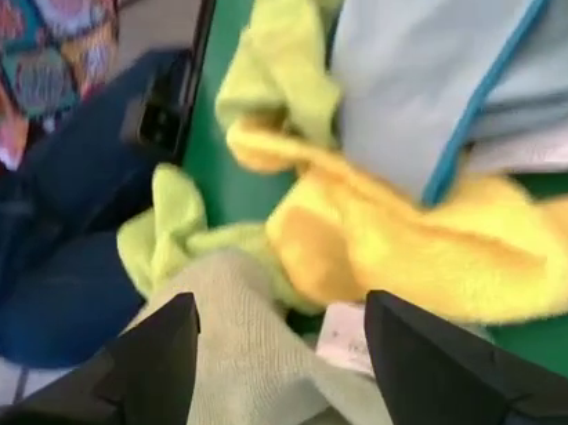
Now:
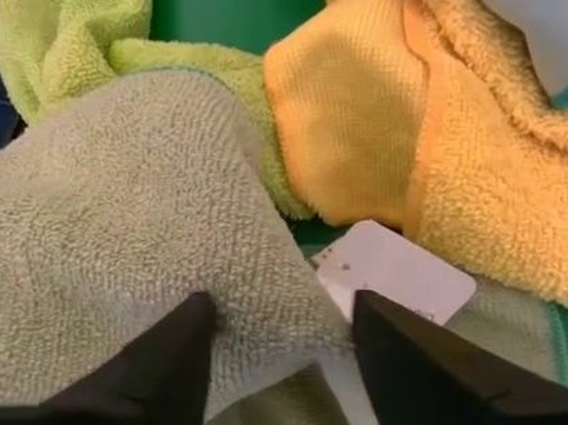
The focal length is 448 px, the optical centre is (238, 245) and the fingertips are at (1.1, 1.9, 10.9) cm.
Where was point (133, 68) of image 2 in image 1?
[199, 251]
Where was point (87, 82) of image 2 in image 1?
[176, 267]
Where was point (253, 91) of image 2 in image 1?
[262, 248]
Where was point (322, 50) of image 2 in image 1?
[291, 216]
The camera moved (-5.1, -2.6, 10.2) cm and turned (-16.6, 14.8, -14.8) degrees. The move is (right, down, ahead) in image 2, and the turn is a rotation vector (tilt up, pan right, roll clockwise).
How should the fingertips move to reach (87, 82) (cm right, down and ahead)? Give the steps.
In image 1: (176, 267)
Lens distortion: small, but the shift is too small to rely on once the turn is undone
Depth ≈ 18.9 cm
Right of the camera = (x - centre x) * depth / focal length = (87 - 238) * 18.9 / 448 = -6.4 cm
Down from the camera = (y - centre y) * depth / focal length = (82 - 245) * 18.9 / 448 = -6.9 cm
Offset = (right, down, depth) - fingertips = (-6.4, -6.9, 18.9) - (1.1, 1.9, 10.9) = (-7.5, -8.8, 8.0) cm
Is that point where the fingertips would close? no
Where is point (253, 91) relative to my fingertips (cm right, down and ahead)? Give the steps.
In image 1: (262, 248)
Lens distortion: small
Corrected for the turn = (262, 248) rotated by (16.6, -14.8, 14.8) degrees = (160, 105)
Shift in x = 160 - 253 = -93 px
Pixels from centre = 160 - 238 = -78 px
Depth = (focal length * move right - pixels from centre * move ahead) / shift = (448 * (-5.1) - (-78) * 10.2) / (-93) = (-2284.8 - (-795.6)) / (-93) = -1489.2 / (-93) = 16.0 cm
Right of the camera = (x - centre x) * depth / focal length = (253 - 238) * 16.0 / 448 = 0.5 cm
Down from the camera = (y - centre y) * depth / focal length = (91 - 245) * 16.0 / 448 = -5.5 cm
Offset = (right, down, depth) - fingertips = (0.5, -5.5, 16.0) - (1.1, 1.9, 10.9) = (-0.6, -7.4, 5.1) cm
Is that point where the fingertips would close? no
